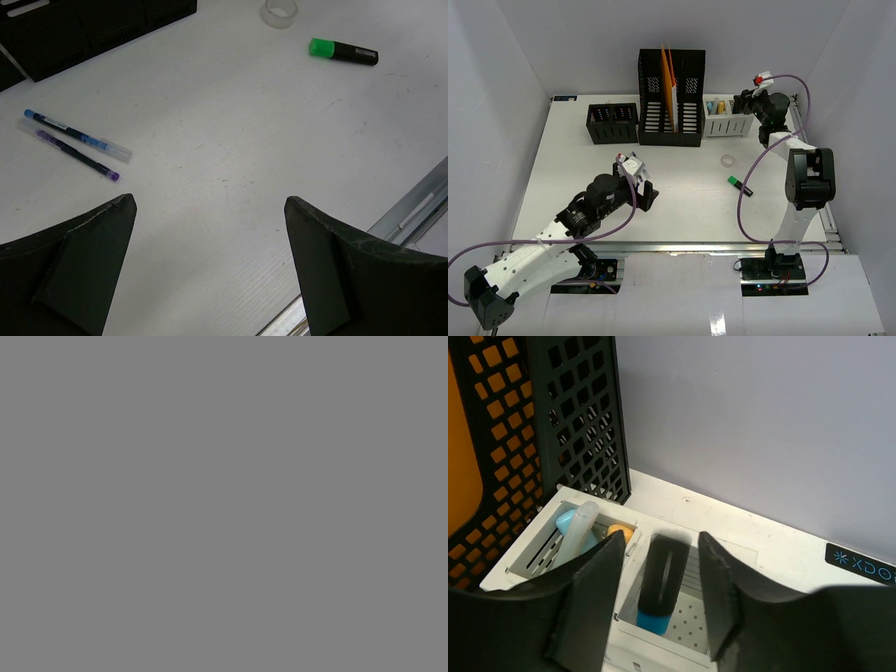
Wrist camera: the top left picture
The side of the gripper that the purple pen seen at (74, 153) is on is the left.
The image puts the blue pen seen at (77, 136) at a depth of 33.0 cm.
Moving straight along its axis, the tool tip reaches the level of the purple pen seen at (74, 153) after 13.8 cm.
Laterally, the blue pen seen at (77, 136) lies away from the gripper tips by 16.7 cm to the left.
